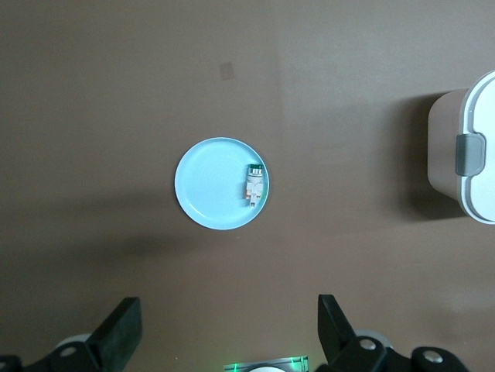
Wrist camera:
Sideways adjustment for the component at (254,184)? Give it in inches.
right by 0.7
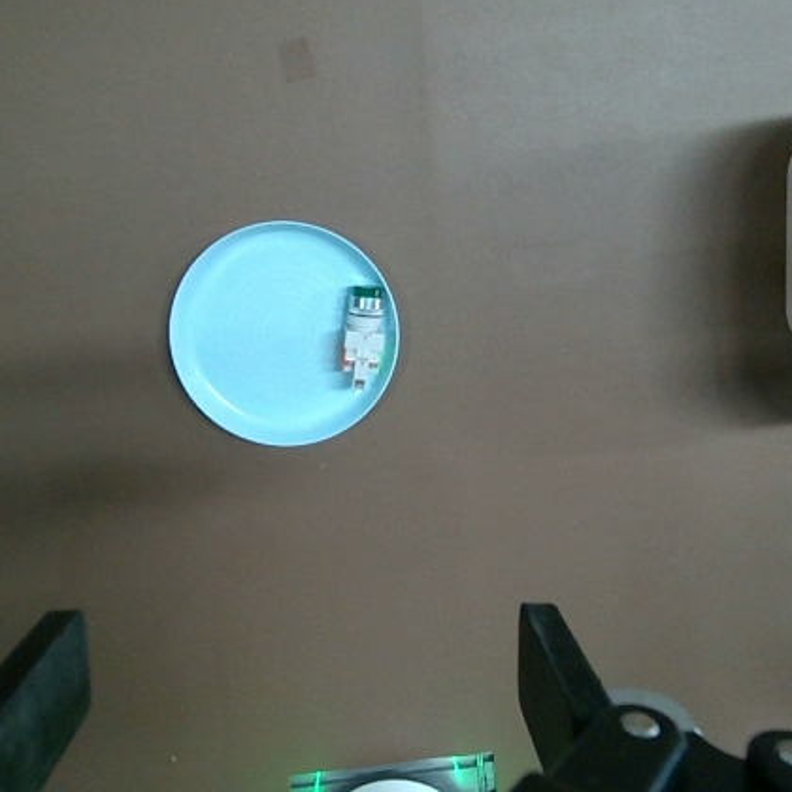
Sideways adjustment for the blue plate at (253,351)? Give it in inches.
left by 2.8
